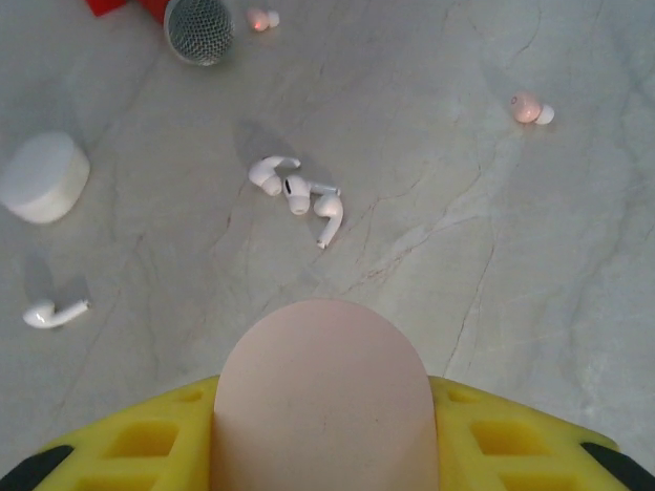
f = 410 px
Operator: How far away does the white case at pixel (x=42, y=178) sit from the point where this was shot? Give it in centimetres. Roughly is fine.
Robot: Approximately 24 centimetres.
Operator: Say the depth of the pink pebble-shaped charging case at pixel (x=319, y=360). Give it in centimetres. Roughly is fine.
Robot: Approximately 7 centimetres.
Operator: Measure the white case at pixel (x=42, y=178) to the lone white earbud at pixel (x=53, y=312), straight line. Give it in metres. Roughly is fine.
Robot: Approximately 0.08 metres.
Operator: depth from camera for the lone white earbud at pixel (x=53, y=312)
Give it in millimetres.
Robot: Approximately 218 millimetres.
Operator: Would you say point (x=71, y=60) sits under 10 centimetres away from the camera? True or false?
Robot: False.
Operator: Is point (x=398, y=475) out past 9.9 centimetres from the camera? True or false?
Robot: False.
